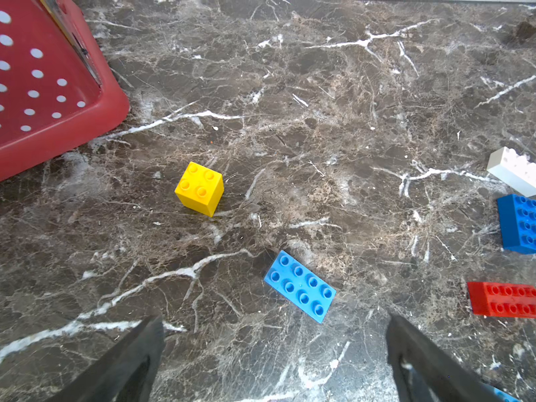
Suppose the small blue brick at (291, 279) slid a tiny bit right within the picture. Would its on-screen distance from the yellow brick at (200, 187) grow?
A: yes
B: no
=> A
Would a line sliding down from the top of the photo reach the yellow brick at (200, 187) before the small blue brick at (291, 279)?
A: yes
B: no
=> A
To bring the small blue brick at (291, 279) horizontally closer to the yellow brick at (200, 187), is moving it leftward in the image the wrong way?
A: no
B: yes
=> A
